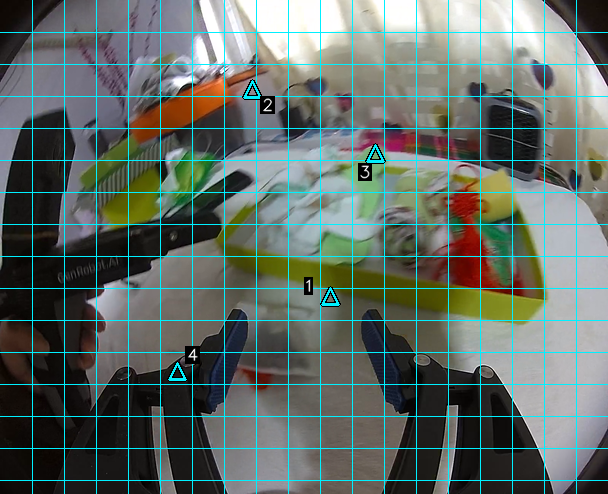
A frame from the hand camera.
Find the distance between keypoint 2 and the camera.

Around 505 mm.

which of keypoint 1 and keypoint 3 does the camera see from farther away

Keypoint 3.

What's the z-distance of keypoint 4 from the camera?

Around 65 mm.

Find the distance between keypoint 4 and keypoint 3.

Around 259 mm.

